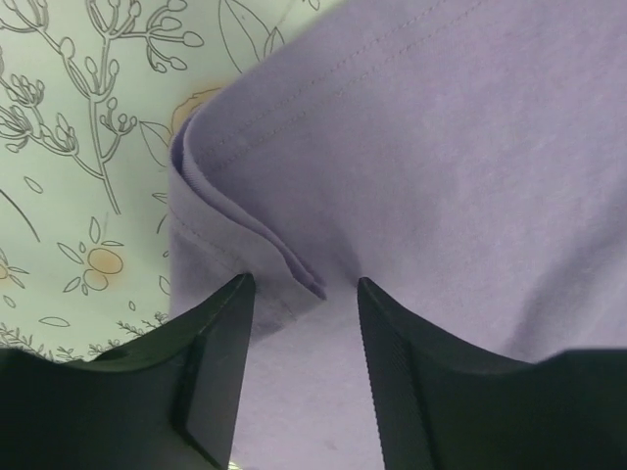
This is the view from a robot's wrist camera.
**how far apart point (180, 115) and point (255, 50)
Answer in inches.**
roughly 1.2 in

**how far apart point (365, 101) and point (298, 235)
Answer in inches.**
roughly 2.0 in

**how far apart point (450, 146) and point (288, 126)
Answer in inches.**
roughly 2.2 in

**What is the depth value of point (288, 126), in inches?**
Looks like 4.9 in.

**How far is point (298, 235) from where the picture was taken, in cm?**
I'd say 14.1 cm.

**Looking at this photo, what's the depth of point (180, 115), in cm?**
Looks like 12.3 cm.

